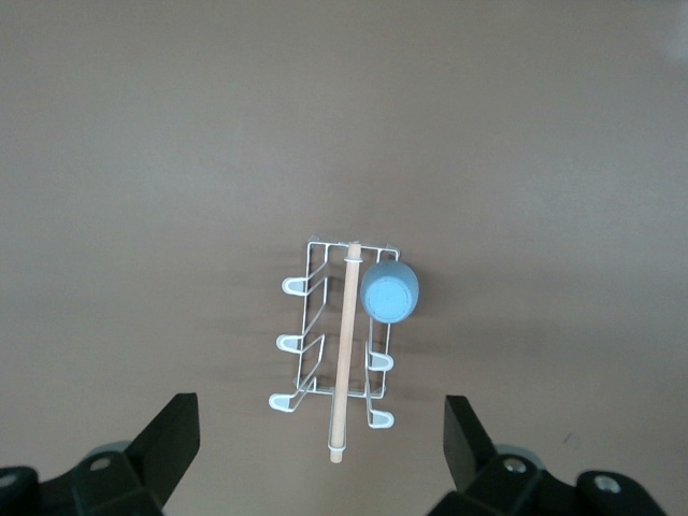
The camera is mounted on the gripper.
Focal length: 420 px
Nearer to camera: point <441, 338>, or the wooden rod at pixel <344, 356>? Answer: wooden rod at pixel <344, 356>
Which is closer: point <175, 435>, point <149, 327>? Answer: point <175, 435>
Estimate depth: point <603, 81>. Use inches. Leave out the unit. Answer: 23.3
Give the depth of point <584, 55> relative to the camera. Use inches. Leave out the unit. Answer: 23.2
